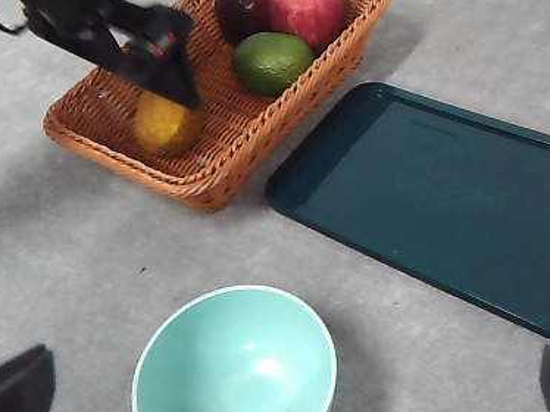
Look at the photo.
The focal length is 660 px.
Query: What's the camera's distance to the surface at (506, 374)?
Result: 16.0 inches
Query: What's the camera's distance to the surface at (163, 94)?
Result: 20.6 inches
Query: What's the camera's distance to the surface at (344, 321)?
Result: 17.9 inches
